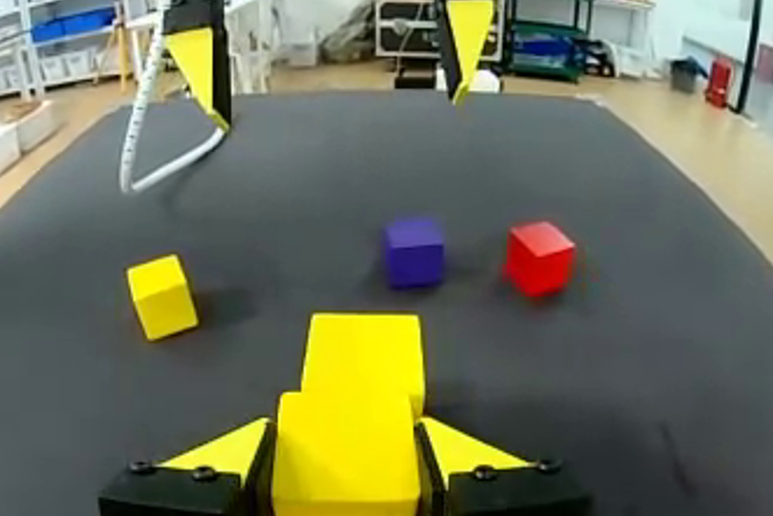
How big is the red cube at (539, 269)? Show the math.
Real span ≈ 4.3 cm
Edge pixels: (539, 222), (539, 295)
Apparent span = 295 − 222 = 73 px
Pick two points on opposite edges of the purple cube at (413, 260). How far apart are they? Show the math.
Real span ≈ 3.8 cm
Edge pixels: (413, 220), (413, 286)
Apparent span = 286 − 220 = 66 px
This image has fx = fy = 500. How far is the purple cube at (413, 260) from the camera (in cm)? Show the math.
Distance = focal length × real span / apparent span = 500 × 3.8 / 66 = 28.8 cm
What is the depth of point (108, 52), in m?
3.858
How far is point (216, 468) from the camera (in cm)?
7.8
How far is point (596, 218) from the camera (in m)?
0.352
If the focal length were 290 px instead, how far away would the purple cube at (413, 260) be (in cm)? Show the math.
Distance = focal length × real span / apparent span = 290 × 3.8 / 66 = 16.7 cm
